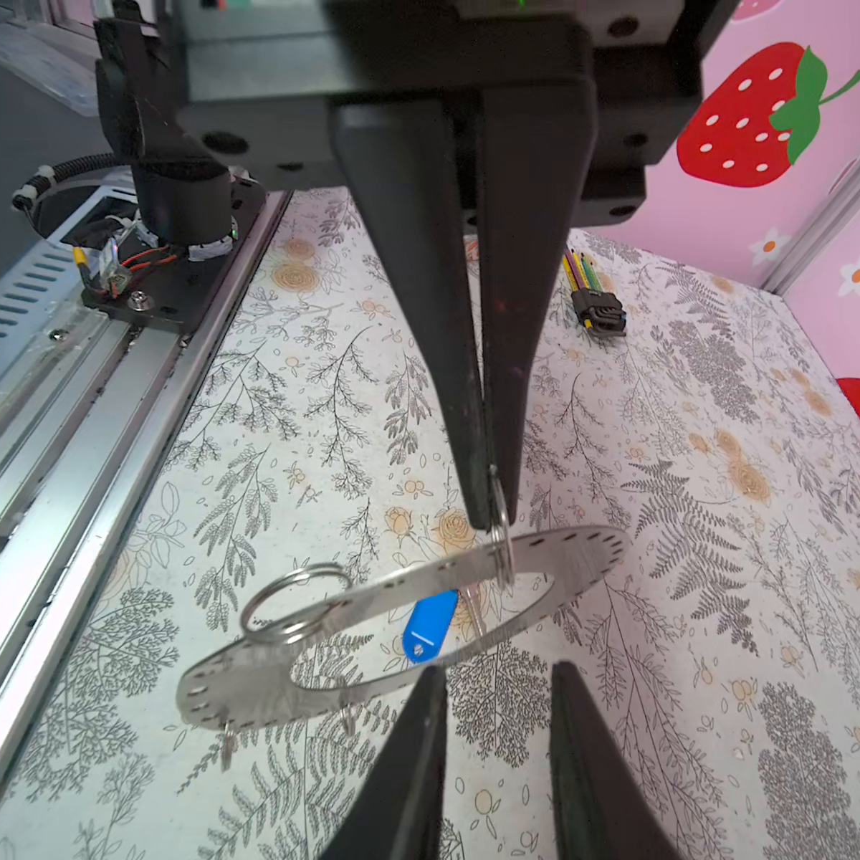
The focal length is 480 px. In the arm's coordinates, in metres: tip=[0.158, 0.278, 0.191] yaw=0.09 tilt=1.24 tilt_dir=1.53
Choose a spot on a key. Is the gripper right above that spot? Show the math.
Key: pixel (428, 625)
Spot straight below the gripper: (347, 810)
Gap right in the image ≈ 0.029 m
Gap up in the image ≈ 0.080 m
Image right, in the arm's axes = (cos(yaw), sin(yaw)) = (cos(0.09), sin(0.09)) = (0.996, 0.090)
Image up, in the arm's axes = (-sin(yaw), cos(yaw)) = (-0.090, 0.996)
Move = gap right × image right + gap up × image up = 0.029 × (0.996, 0.090) + 0.080 × (-0.090, 0.996) = (0.022, 0.082) m
Target = tip + move = (0.158, 0.278) + (0.022, 0.082) = (0.180, 0.360) m
Length of the move = √(0.022² + 0.082²) = 0.085 m
Lined up (within 0.02 m)? 0.085 ≥ 0.02, so no
